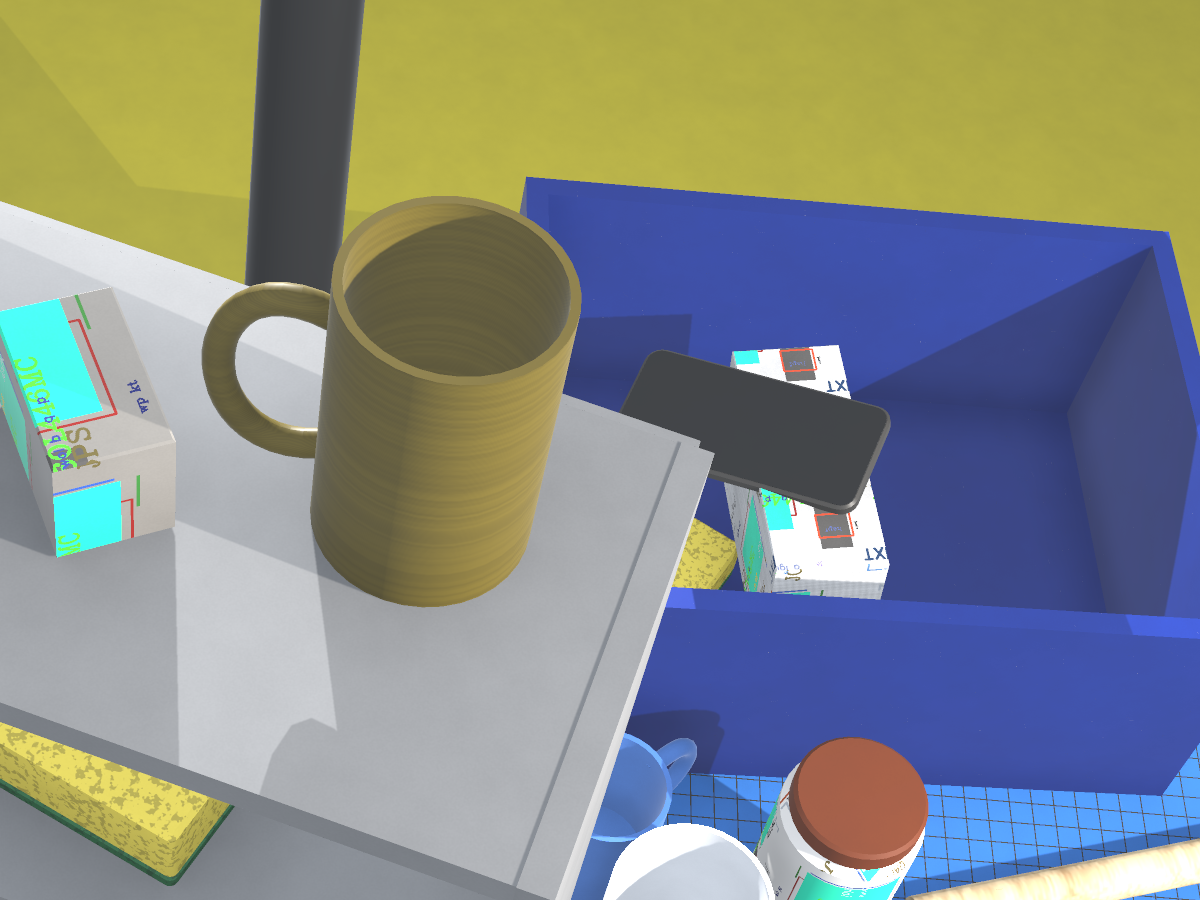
Operator: Are the camera and the phone near x=764, y=428 more than 20 inches apart? Write 1 for yes and 0 for no.
Robot: 1
Operator: distance camera the mug near x=404, y=432
Use inches.
Robot: Roughly 25.3 inches.
Operator: Tell me the distance from the viewpoint to the spot at pixel x=967, y=730. Use inches.
Robot: Roughly 50.7 inches.
Operator: Give an estimate of the distance between the phone near x=764, y=428 and the mug near x=404, y=432. Use inches.
Robot: Roughly 26.7 inches.
Operator: Estimate the distance from the camera to the spot at pixel x=673, y=696. Use inches.
Robot: Roughly 49.1 inches.
Operator: I need to know if the box near x=86, y=421 is closer than 65 inches to the camera. Write 1 for yes and 0 for no.
Robot: 1
